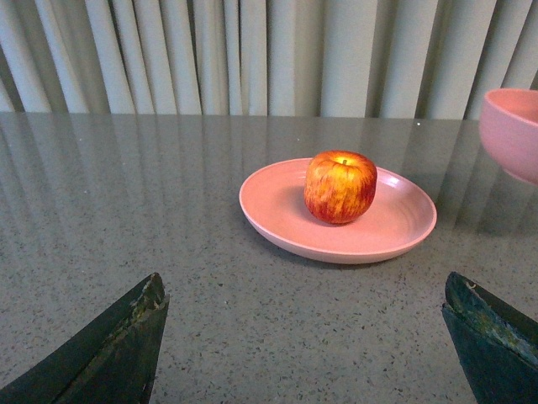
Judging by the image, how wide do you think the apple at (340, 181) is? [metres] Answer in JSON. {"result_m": 0.065}
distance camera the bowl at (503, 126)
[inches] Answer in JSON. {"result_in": 10.3}
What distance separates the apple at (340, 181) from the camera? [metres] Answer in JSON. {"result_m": 0.297}
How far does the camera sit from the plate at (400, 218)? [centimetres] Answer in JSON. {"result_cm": 34.3}
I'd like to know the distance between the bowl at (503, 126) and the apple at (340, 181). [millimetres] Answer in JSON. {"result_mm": 132}
